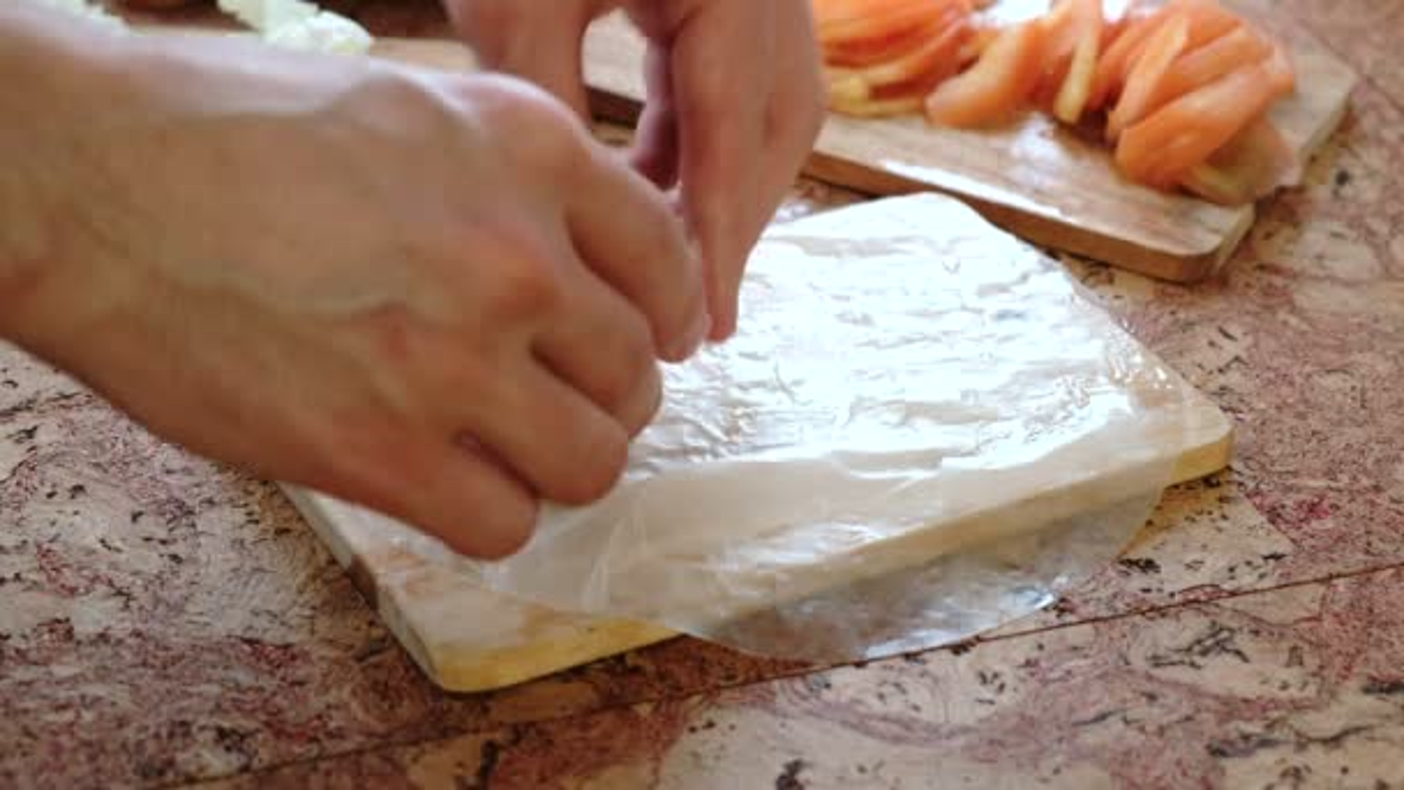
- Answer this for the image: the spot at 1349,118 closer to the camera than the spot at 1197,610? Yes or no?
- no
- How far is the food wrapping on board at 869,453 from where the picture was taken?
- 67.1 cm
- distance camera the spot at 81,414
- 68.8 cm
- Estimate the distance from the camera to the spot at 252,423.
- 52.0 cm
